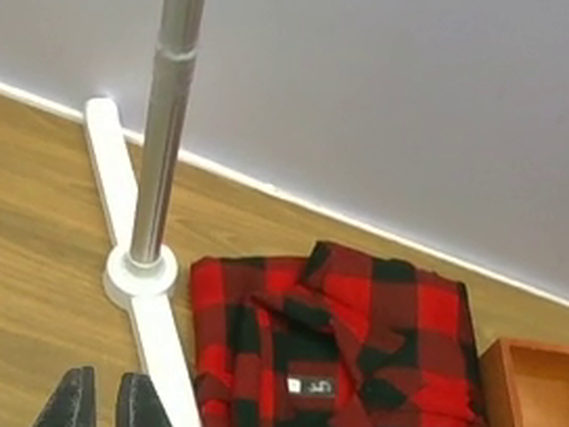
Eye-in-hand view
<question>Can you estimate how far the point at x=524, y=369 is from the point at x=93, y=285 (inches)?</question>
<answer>Looks like 13.9 in.</answer>
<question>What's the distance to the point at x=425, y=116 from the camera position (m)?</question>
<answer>Approximately 0.681 m.</answer>
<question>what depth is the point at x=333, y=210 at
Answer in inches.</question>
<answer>That's 30.4 in.</answer>
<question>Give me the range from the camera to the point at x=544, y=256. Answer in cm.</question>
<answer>Around 75.6 cm.</answer>
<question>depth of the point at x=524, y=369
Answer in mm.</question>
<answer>Approximately 691 mm.</answer>
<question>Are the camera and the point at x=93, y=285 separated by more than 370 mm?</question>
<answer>Yes</answer>
